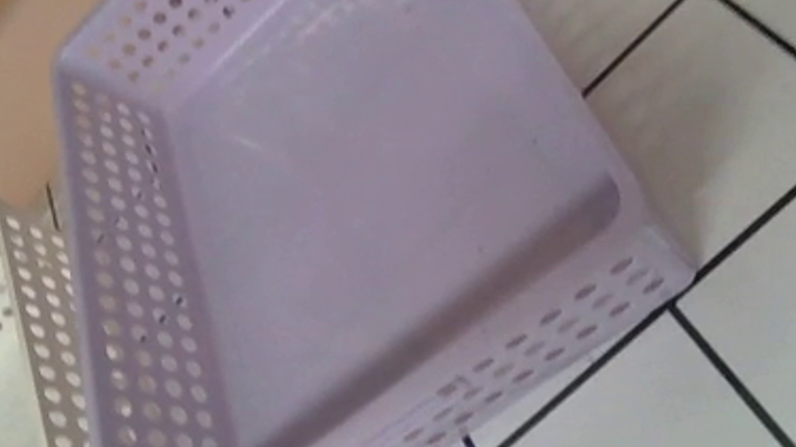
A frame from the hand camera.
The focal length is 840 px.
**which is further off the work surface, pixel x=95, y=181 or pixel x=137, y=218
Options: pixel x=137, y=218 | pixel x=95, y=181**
pixel x=95, y=181

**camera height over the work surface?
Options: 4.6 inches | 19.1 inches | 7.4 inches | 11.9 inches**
11.9 inches

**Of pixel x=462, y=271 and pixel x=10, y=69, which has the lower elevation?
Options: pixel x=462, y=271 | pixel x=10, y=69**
pixel x=462, y=271

